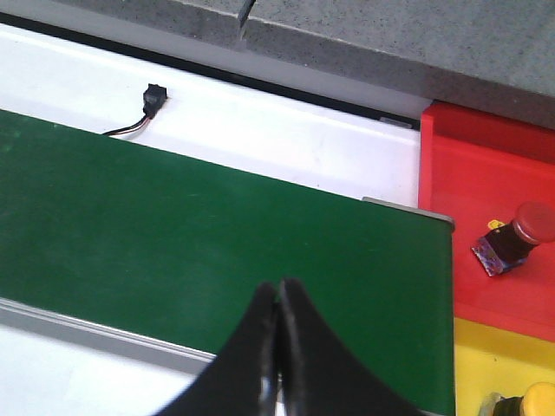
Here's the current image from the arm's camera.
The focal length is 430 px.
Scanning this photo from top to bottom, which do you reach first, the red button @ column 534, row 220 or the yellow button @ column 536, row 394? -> The red button
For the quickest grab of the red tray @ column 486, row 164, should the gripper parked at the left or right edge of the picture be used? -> Right
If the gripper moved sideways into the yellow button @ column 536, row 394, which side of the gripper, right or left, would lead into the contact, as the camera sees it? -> Right
